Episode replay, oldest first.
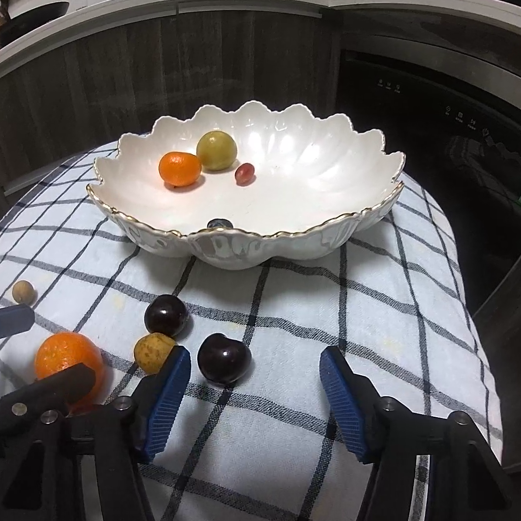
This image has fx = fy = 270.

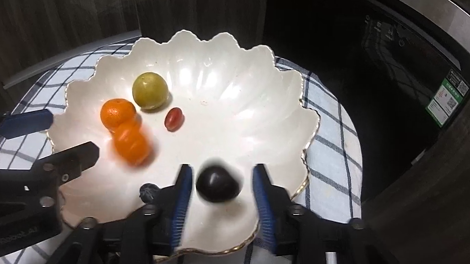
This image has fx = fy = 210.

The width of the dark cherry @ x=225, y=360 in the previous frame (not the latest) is 0.028 m.
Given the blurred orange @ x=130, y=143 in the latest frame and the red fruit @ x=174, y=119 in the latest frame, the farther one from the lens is the red fruit.
